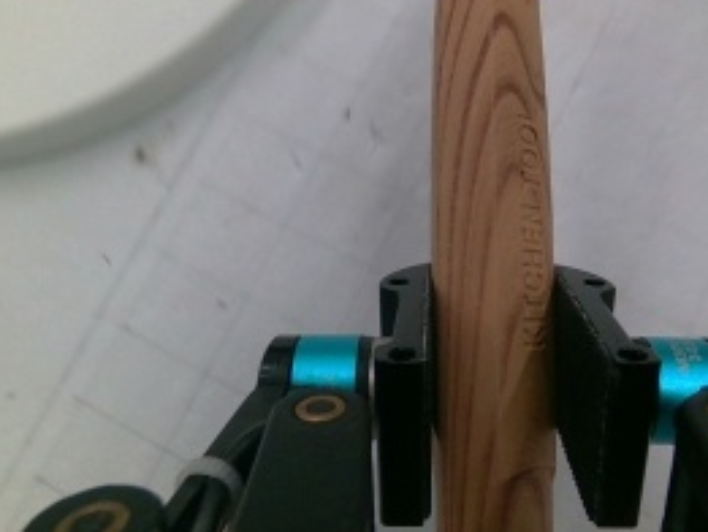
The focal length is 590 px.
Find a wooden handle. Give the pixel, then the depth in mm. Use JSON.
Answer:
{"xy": [489, 234], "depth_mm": 84}

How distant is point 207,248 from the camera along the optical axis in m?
0.148

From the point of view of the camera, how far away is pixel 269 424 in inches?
2.72

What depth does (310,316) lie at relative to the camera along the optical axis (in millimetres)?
140

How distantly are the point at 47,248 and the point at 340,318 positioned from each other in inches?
2.95

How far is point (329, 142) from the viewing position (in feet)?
0.483

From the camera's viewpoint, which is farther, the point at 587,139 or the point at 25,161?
the point at 25,161

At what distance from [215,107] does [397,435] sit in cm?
10.8

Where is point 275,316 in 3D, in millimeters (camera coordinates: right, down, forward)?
(-18, 12, 142)

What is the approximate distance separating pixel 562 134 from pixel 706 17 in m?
0.047

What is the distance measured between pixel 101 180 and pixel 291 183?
0.048 metres

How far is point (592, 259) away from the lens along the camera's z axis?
130 mm

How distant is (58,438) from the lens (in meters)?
0.146

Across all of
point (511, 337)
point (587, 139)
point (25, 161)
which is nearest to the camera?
point (511, 337)

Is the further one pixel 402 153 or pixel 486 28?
pixel 402 153

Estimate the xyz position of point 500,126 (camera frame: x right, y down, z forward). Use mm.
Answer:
(22, -21, 86)

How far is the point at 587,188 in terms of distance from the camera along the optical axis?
13.4 cm

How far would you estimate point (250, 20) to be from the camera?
152 mm
